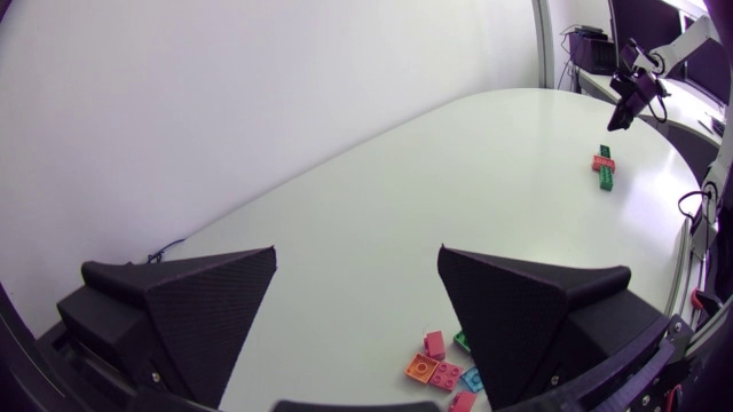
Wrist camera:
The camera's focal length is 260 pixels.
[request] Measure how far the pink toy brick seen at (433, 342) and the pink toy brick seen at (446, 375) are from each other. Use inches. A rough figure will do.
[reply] about 2 inches
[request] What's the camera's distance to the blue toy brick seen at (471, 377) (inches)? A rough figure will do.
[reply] about 9 inches
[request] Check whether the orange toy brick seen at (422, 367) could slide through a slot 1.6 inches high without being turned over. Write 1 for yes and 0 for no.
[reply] 1
